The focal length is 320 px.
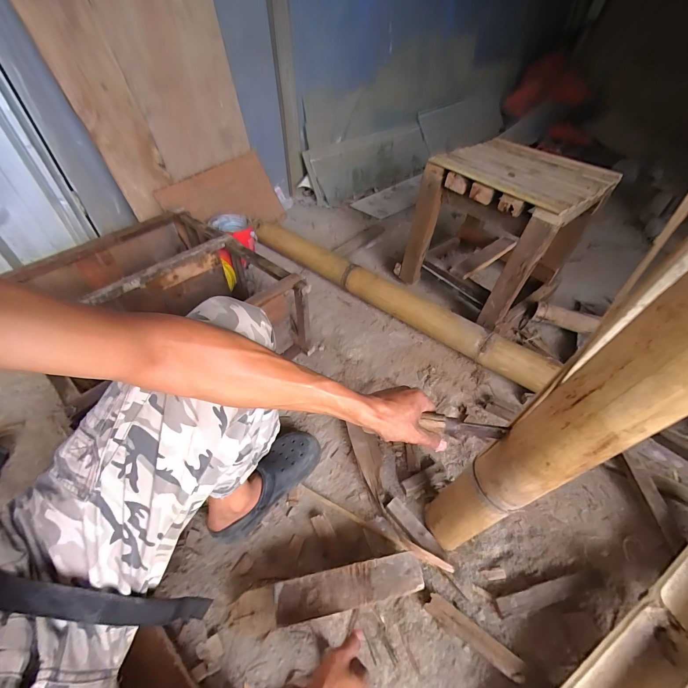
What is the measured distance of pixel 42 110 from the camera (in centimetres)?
92.4

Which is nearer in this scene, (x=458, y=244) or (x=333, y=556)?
(x=333, y=556)

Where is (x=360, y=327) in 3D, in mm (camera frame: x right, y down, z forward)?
(51, -54, 1037)

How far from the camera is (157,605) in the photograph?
352 millimetres

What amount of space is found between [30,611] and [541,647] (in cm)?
72.9

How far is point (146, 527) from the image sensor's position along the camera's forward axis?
1.163ft

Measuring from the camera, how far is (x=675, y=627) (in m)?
0.515

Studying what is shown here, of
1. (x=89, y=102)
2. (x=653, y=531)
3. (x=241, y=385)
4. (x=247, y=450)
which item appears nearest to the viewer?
(x=241, y=385)

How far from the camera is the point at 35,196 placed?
3.327ft

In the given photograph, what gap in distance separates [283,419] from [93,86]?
1.050 metres

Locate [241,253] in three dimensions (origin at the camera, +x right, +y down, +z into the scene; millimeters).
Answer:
(-286, -252, 904)

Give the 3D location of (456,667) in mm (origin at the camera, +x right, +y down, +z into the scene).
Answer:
(187, 536, 539)

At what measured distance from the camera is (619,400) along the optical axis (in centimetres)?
30.5

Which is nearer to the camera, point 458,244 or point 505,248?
point 505,248

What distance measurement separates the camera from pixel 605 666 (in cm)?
50.0

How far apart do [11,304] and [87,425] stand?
0.654 ft

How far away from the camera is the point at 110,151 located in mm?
977

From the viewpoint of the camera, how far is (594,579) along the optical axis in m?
0.605

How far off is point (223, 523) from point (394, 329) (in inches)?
27.07

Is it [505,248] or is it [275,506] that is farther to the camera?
[505,248]

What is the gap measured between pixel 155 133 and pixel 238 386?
1.120m

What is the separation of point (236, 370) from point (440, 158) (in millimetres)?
883

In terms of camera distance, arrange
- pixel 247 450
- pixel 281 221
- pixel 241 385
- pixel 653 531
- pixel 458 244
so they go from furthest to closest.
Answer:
pixel 281 221 → pixel 458 244 → pixel 653 531 → pixel 247 450 → pixel 241 385
